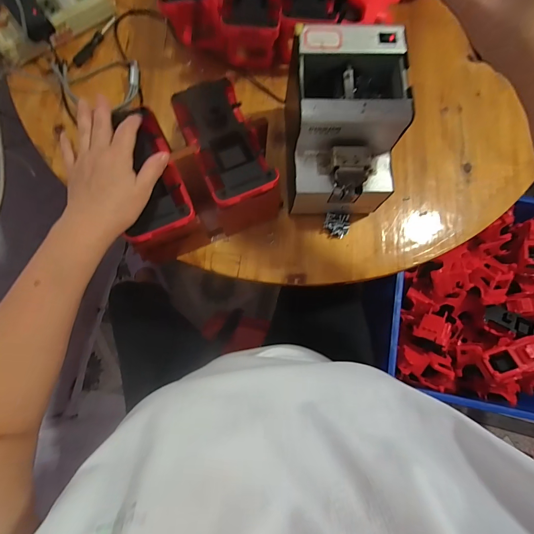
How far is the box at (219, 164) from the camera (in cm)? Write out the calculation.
Opposite edges: (209, 81), (248, 226)
True size ≈ 19.7 cm
Size in pixels = √((248 - 209)² + (226 - 81)²) = 150 px
Focal length ≈ 320 px
Depth = focal length · true size / size in pixels = 320 · 19.7 / 150 = 42.0 cm
